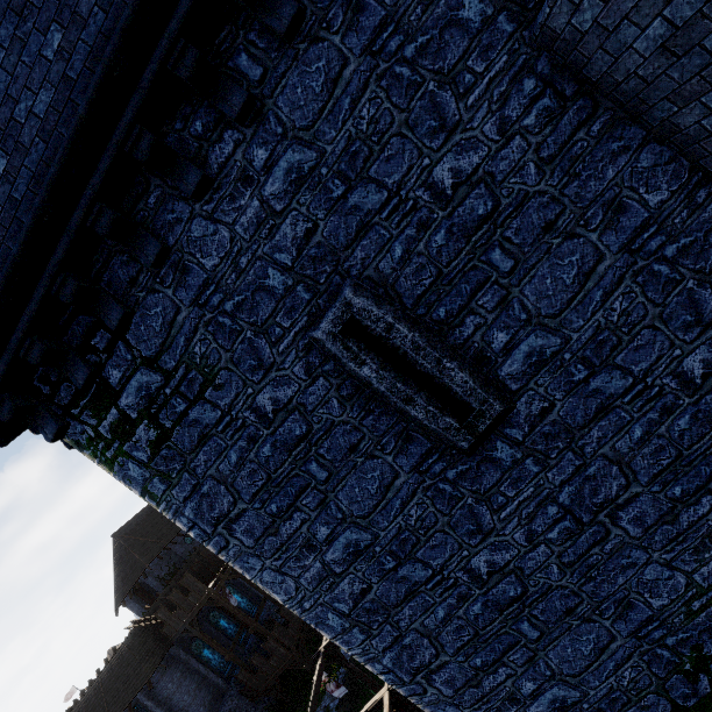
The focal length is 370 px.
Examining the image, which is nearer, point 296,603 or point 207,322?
point 207,322

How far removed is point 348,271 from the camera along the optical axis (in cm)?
453

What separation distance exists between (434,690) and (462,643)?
0.92 metres

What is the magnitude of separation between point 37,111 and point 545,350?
6.37 metres

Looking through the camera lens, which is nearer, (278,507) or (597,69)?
(597,69)

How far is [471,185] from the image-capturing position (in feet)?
13.9

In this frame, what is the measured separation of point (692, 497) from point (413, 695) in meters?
4.77

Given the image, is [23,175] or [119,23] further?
[23,175]

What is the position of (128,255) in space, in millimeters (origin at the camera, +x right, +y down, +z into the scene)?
(-2952, -1300, 4797)

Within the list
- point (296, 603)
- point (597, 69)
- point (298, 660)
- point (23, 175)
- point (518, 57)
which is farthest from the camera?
point (298, 660)

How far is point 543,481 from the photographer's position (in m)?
4.69

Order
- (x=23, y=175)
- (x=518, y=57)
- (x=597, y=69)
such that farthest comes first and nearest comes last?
(x=23, y=175) → (x=518, y=57) → (x=597, y=69)

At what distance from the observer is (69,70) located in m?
4.03

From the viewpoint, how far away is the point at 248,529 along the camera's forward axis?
5.27 m

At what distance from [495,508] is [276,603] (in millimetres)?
33276

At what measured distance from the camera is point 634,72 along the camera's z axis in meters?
3.50

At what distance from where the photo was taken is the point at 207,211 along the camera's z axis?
4.59 meters

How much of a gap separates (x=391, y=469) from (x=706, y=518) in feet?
12.5

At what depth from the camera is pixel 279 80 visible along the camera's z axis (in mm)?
4264

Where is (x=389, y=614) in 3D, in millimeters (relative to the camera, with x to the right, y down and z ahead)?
(466, 3687, 5246)

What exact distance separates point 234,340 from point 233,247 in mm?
1167

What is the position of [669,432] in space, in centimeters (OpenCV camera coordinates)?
(368, 90, 443)

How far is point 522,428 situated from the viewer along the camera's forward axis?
4.61 metres
